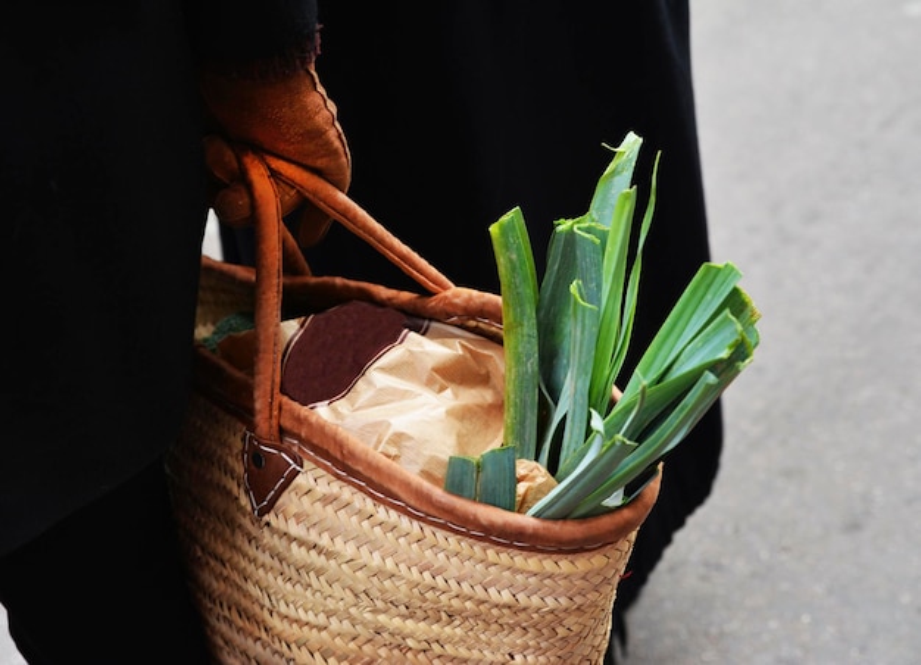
The distance between the lens and the leather trim on basket at (412, 484) is 4 feet.
